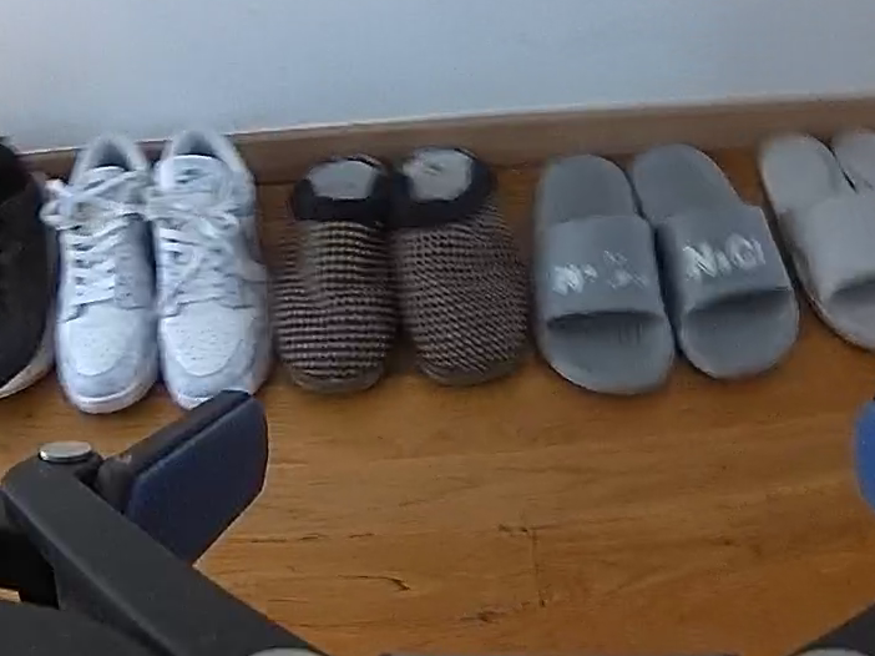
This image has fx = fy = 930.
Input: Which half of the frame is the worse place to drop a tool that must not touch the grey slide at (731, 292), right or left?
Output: right
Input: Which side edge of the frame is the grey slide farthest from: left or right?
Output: left
